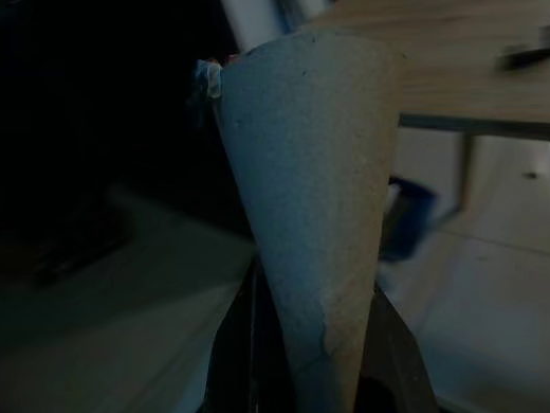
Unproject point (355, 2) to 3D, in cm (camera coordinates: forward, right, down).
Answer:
(82.3, 15.8, -39.9)

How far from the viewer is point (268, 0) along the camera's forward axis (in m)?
0.959

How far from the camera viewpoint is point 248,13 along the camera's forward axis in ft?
3.104

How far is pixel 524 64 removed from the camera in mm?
408

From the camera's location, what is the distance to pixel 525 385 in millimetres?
895

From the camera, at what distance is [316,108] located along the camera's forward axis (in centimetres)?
7.3

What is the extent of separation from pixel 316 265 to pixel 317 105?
0.090ft

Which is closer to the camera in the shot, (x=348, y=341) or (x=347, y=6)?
(x=348, y=341)

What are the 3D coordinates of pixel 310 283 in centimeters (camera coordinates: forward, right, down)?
(6.6, 0.5, 1.2)

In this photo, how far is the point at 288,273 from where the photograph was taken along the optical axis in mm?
68

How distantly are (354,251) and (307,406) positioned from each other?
2.5 cm

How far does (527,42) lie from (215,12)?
0.709 m

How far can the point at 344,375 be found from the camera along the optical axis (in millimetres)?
66

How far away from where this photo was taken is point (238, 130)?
0.077 metres

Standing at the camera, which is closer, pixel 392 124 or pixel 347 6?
pixel 392 124

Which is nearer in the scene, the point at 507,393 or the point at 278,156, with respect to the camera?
the point at 278,156

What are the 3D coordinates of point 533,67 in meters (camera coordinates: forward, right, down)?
(0.396, 0.241, -0.130)

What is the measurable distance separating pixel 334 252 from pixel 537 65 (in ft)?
1.406

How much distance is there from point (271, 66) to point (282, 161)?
0.061ft

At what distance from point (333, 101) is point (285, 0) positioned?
3.385 feet

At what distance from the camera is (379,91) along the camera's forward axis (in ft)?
0.253
